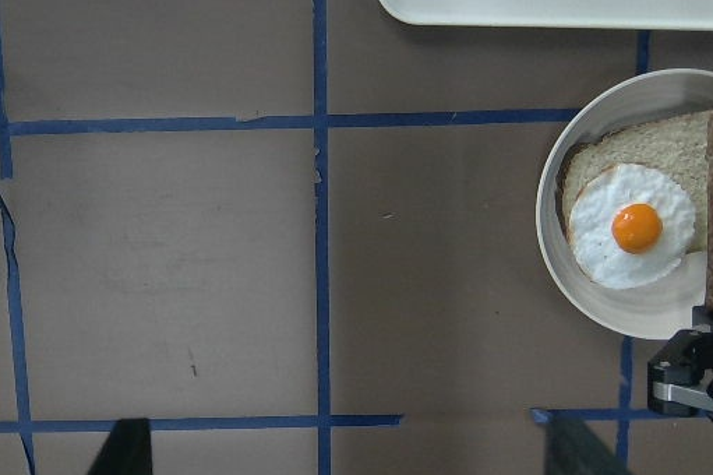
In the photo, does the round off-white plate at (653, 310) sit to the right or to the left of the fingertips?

right

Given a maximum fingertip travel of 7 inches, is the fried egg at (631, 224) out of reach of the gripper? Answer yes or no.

yes

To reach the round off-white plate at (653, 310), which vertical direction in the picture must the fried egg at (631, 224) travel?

down

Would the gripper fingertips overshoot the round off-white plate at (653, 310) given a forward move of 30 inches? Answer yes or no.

yes

